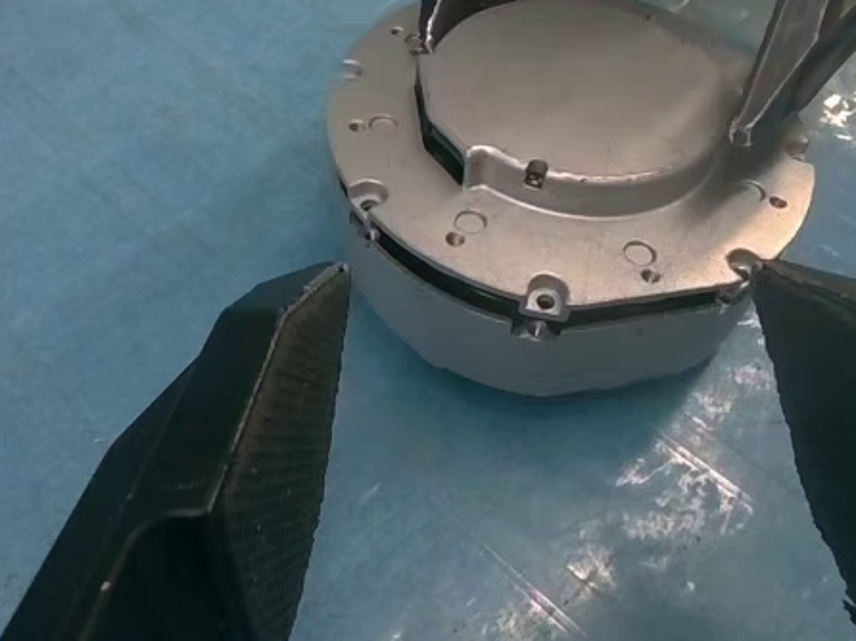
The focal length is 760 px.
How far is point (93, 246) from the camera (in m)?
0.174
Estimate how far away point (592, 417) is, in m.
0.152
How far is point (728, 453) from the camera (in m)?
0.149
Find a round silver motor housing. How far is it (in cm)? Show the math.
Location: (555, 213)
Endpoints: (343, 220), (802, 155)
Size in pixels = √((802 − 343)² + (220 − 155)²) = 464 px
Actual size ≈ 8.5 cm
Depth = focal length × actual size / size in pixels = 760 × 8.5 / 464 = 13.9 cm
